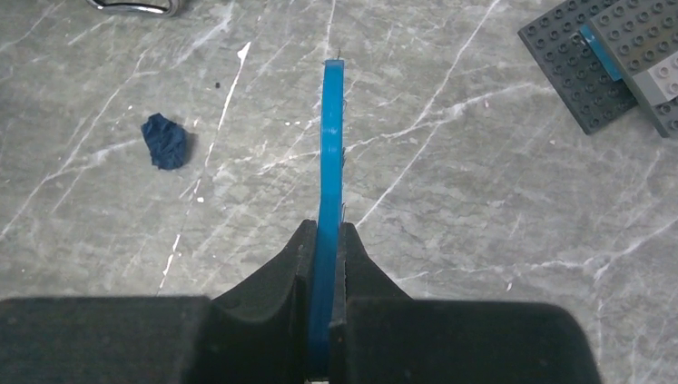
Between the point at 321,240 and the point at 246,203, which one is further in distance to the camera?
the point at 246,203

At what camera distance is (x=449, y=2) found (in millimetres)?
406

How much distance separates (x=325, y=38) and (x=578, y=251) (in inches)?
13.38

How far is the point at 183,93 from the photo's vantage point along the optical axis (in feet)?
1.38

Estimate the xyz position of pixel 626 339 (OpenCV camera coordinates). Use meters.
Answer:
(0.286, 0.147, 0.388)

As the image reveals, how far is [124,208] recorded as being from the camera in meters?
0.42

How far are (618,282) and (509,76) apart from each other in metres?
0.23

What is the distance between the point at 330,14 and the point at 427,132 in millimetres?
164

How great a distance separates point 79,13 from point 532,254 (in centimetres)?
55.1

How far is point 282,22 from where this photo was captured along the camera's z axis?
0.42 m

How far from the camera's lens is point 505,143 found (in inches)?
15.73

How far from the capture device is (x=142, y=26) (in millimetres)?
426

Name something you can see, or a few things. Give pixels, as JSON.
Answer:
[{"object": "brush", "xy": [329, 163]}]

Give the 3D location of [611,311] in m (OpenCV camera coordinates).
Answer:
(0.272, 0.120, 0.390)

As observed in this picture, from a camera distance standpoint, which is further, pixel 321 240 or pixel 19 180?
pixel 19 180

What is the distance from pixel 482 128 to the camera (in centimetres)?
40.1

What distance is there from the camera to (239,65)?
0.42 metres

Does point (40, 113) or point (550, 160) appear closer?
point (550, 160)
